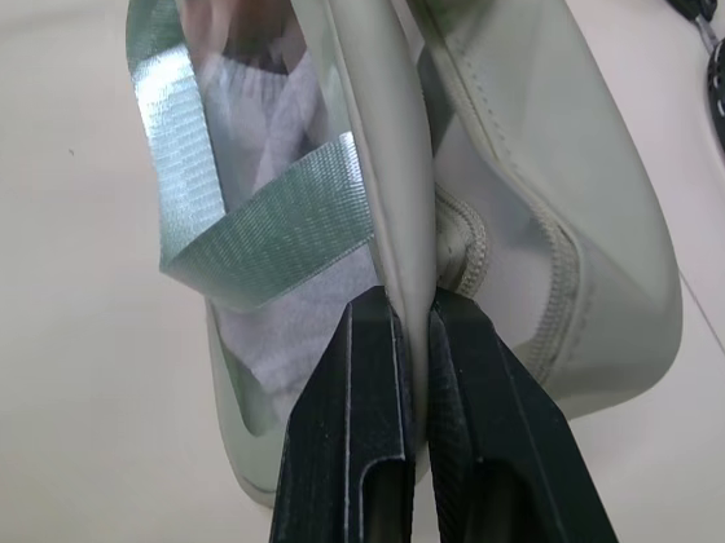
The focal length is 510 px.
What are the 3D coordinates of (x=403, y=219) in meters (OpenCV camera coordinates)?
(0.007, -0.009, 0.083)

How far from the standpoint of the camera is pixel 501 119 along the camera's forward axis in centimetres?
11.2

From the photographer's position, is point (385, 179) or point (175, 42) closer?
point (385, 179)

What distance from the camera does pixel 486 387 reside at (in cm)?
6.7

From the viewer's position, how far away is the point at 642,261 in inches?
3.83

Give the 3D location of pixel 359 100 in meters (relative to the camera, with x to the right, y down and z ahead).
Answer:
(-0.001, -0.028, 0.084)

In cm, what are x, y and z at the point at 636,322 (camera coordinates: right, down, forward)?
(5.0, 0.9, 9.4)

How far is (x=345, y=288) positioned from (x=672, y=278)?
0.217 feet

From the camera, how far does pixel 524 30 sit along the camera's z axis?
120mm

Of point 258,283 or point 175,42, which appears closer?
point 258,283

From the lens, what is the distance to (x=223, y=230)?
0.10 metres

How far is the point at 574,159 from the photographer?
108 millimetres

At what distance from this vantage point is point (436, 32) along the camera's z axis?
122 mm

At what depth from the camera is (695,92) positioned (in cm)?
40.4

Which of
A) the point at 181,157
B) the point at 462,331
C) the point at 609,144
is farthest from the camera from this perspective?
the point at 181,157

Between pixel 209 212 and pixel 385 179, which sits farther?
pixel 209 212

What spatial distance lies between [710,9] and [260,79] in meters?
0.48

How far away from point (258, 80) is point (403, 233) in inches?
4.03

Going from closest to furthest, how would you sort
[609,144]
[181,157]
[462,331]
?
[462,331] → [609,144] → [181,157]

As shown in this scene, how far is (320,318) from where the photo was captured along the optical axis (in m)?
0.12

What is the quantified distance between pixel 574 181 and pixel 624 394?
44 mm

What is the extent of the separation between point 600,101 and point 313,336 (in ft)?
0.28

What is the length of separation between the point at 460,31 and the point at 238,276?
77 mm
